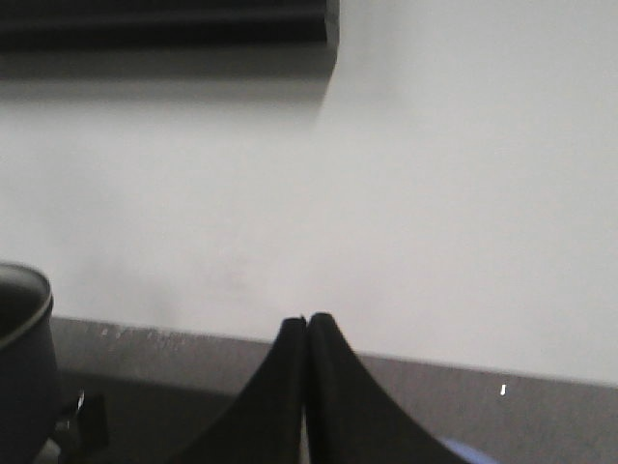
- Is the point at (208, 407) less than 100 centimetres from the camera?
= yes
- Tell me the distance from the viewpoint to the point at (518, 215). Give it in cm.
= 45.2
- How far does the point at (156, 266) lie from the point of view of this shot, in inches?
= 22.1
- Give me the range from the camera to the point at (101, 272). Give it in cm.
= 58.0
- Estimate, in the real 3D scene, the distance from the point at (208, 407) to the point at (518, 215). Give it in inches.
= 13.3
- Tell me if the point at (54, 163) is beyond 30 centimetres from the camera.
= yes
